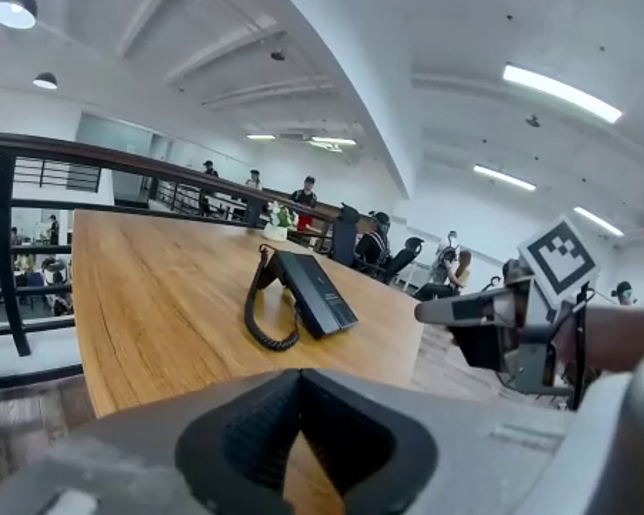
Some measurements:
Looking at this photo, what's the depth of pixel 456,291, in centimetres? I'd say 345.6 cm.
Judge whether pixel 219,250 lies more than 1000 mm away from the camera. No.
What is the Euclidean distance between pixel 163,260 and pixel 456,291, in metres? That's roughly 4.085 m.
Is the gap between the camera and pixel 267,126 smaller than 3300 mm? No.
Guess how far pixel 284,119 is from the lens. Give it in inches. 202.4 in or so.
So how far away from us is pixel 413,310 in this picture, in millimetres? It's roughly 754 mm from the lens.
